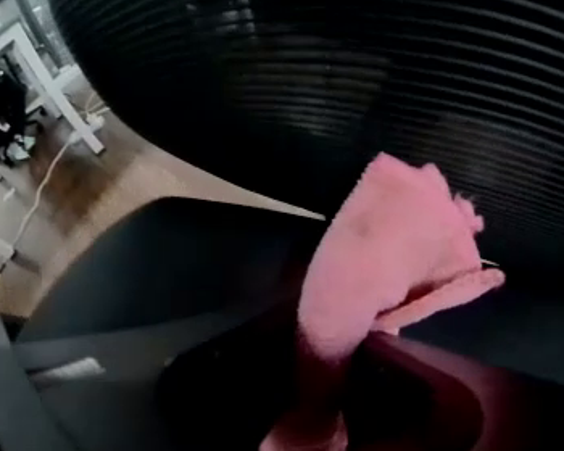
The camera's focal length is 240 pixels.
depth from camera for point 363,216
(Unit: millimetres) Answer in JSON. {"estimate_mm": 92}
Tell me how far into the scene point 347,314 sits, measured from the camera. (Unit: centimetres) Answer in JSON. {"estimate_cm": 9.1}
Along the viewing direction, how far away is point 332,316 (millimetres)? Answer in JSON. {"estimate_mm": 92}
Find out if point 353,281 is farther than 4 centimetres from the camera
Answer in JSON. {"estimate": true}
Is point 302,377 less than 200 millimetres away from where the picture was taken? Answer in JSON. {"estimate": true}
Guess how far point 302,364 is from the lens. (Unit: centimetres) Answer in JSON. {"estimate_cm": 9.5}
